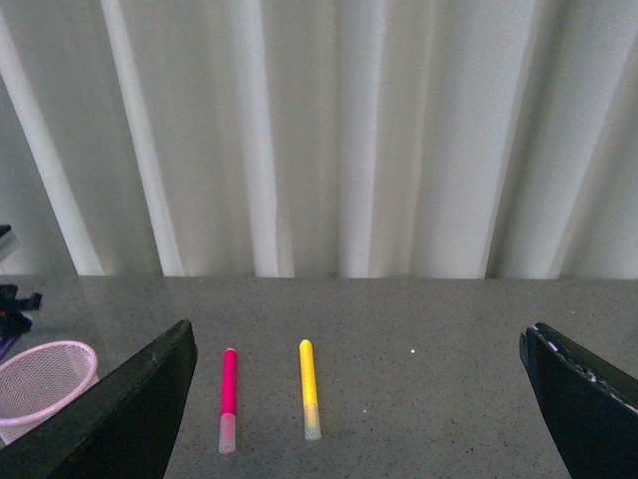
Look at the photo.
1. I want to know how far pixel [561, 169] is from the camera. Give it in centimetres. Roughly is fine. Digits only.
55
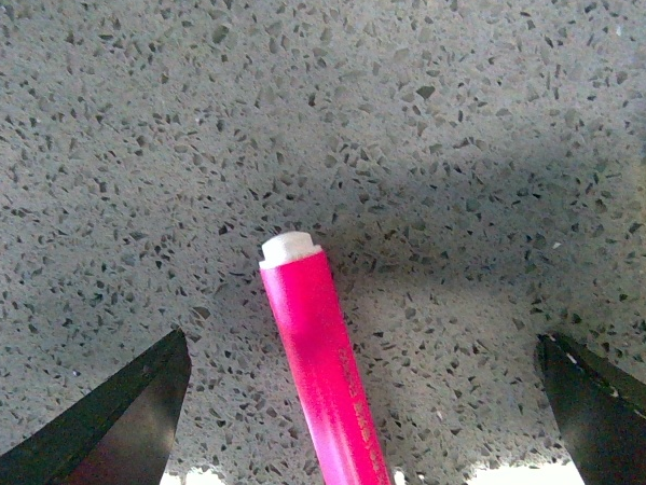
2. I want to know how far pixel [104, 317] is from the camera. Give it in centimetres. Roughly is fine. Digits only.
11
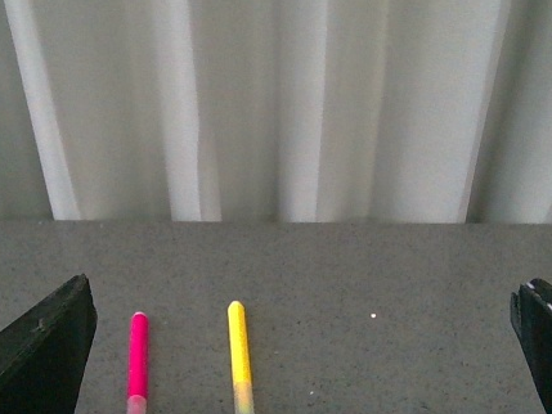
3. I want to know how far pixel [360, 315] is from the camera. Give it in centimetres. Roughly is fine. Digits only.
51
